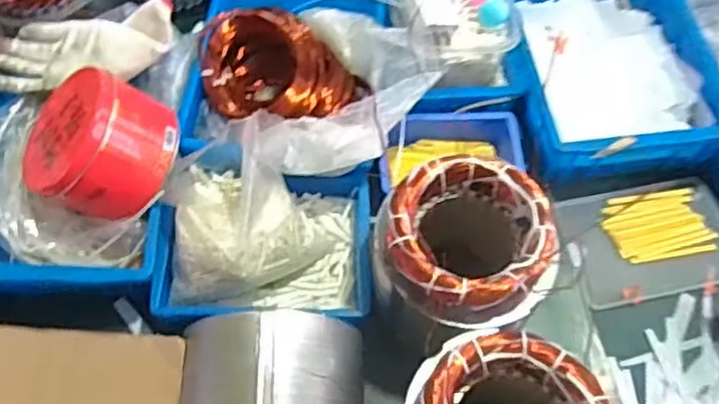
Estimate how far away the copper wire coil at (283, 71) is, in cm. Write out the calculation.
Edges: (202, 84), (366, 84)
Real size ≈ 18.1 cm
Apparent size = 366 - 202 = 164 px
Focal length ≈ 680 px
Distance = focal length · real size / apparent size = 680 · 18.1 / 164 = 75.0 cm
